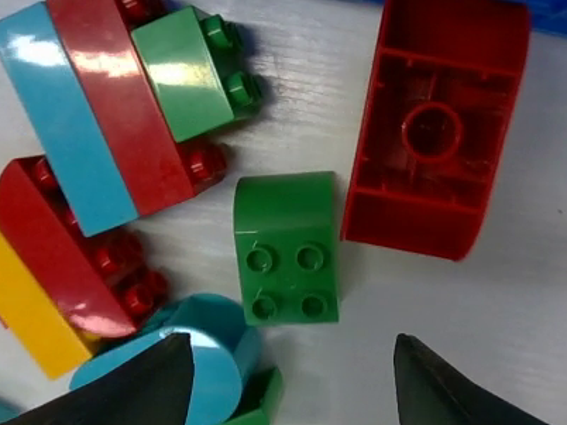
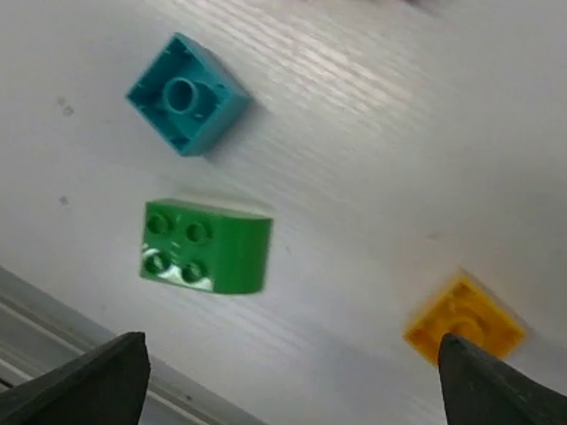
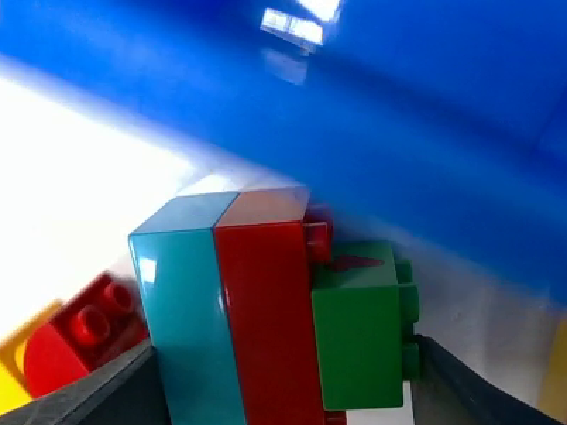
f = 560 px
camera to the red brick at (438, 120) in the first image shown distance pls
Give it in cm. 12.5 centimetres
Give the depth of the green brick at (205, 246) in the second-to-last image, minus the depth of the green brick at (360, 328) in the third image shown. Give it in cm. 9.6 centimetres
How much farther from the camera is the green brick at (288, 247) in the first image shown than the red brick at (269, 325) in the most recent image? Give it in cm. 5.6 centimetres
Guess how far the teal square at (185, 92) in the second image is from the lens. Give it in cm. 20.7 centimetres
